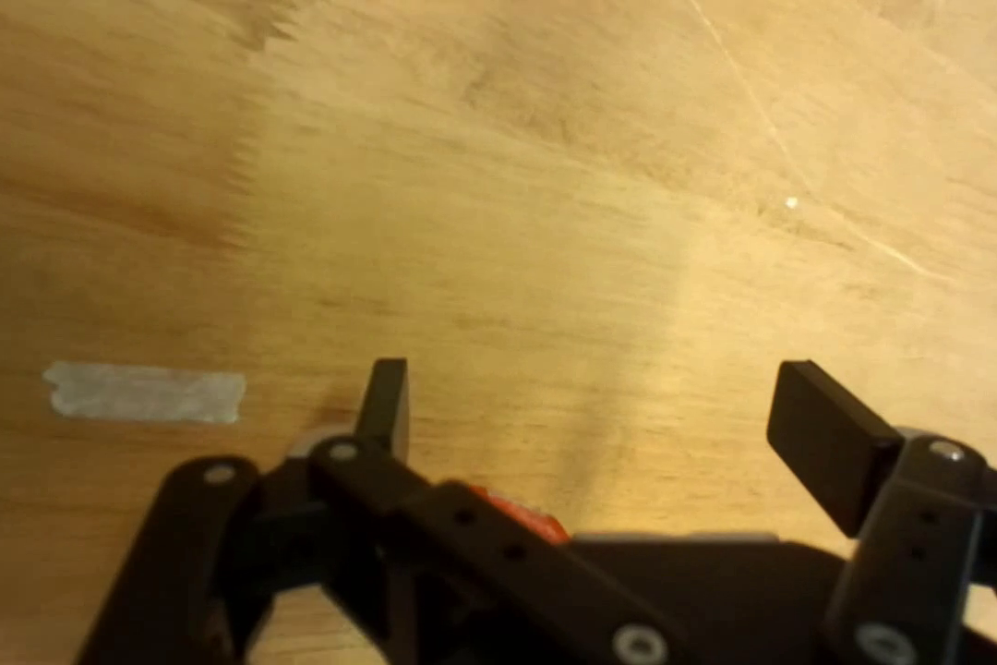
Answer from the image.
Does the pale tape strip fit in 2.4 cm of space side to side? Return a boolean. true
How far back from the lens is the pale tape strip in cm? approximately 15.7 cm
